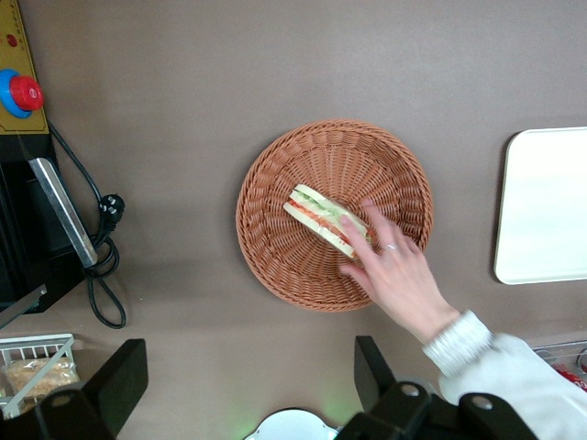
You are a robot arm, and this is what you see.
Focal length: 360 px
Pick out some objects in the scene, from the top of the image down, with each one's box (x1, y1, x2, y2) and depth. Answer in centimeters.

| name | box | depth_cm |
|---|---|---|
| round wicker basket | [237, 120, 433, 312] | 54.8 |
| white rectangular tray | [494, 127, 587, 284] | 61.0 |
| white plastic basket | [0, 334, 74, 419] | 60.1 |
| red soda can | [537, 350, 587, 392] | 67.2 |
| packaged bread | [6, 357, 80, 398] | 58.9 |

